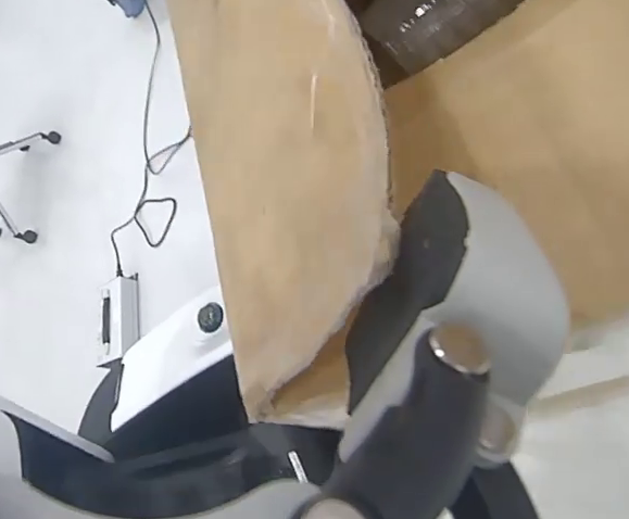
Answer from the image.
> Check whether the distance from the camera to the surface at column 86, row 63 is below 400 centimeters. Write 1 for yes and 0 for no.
1
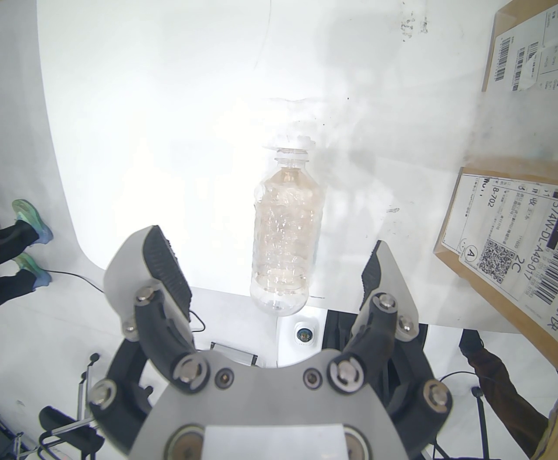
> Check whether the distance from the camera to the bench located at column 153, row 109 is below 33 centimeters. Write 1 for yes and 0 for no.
1
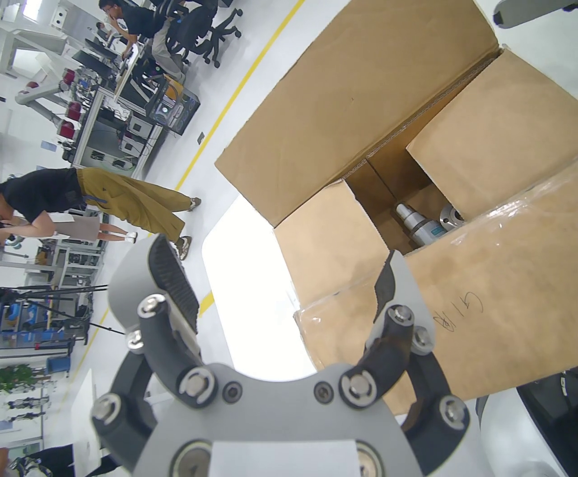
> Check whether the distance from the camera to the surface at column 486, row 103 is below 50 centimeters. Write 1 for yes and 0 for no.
1
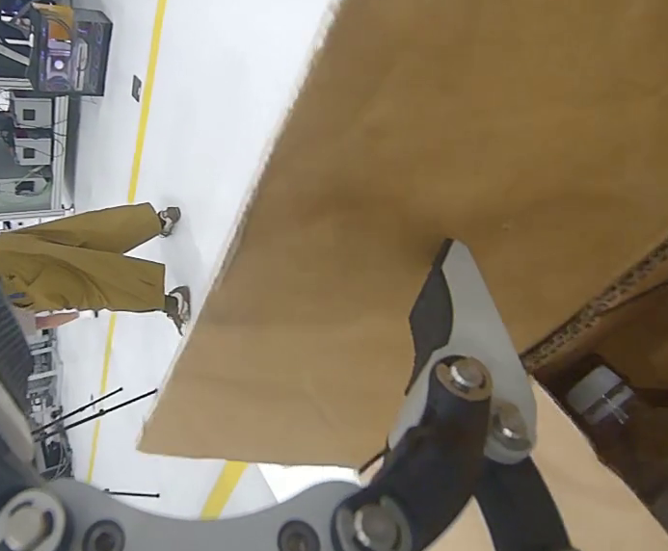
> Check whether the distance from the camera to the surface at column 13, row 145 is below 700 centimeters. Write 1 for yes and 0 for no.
1
